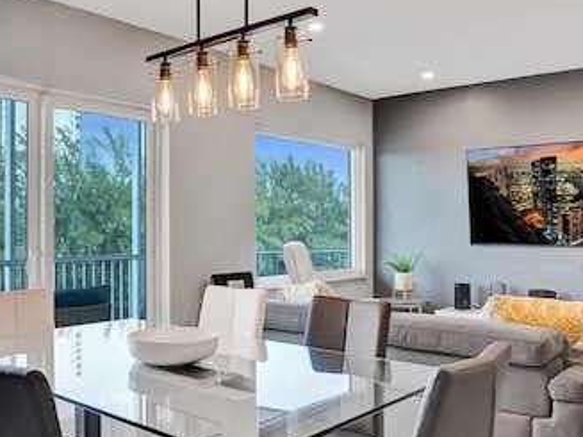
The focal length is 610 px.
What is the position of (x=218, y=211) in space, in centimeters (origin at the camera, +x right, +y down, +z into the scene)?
(-59, -5, 483)

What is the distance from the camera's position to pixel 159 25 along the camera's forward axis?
4186 mm

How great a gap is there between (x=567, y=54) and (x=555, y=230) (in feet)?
5.20

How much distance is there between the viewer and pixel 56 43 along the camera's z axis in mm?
3751

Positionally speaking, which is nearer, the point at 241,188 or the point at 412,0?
the point at 412,0

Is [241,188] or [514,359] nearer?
[514,359]

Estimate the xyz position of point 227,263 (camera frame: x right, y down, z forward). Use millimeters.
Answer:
(-530, 367, 4906)

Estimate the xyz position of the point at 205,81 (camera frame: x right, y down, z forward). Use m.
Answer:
(-0.33, -0.52, 2.34)

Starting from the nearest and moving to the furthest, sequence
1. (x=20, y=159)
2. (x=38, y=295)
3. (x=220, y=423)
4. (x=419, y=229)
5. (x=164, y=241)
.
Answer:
(x=220, y=423)
(x=38, y=295)
(x=20, y=159)
(x=164, y=241)
(x=419, y=229)

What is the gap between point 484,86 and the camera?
6.31 m

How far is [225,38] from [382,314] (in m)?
1.32

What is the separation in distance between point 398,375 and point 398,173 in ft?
15.5

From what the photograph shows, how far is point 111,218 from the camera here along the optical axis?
417 centimetres

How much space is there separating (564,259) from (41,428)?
5.56 m

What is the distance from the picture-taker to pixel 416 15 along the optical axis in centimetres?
419

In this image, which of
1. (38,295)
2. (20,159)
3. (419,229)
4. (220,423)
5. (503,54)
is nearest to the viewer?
(220,423)

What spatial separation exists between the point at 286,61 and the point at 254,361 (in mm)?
1167

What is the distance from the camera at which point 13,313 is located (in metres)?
2.87

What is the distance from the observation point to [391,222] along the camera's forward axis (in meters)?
6.83

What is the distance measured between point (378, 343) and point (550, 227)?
151 inches

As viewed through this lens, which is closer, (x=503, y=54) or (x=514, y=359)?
(x=514, y=359)

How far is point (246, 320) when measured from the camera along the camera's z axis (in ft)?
9.88

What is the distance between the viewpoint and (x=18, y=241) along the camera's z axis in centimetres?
358
